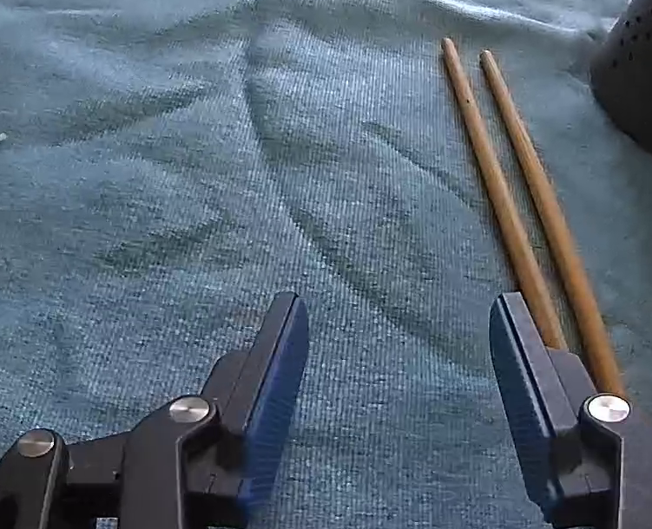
From the camera, how far is pixel (338, 412)? Give it in inches. 5.1
Find which of pixel (142, 413) and pixel (61, 181) lies farther from the camera. pixel (61, 181)
So how far away from us is pixel (315, 78) in this picture? Give it in inches. 7.1
Which is more close to camera, pixel (255, 252) or pixel (414, 528)? pixel (414, 528)
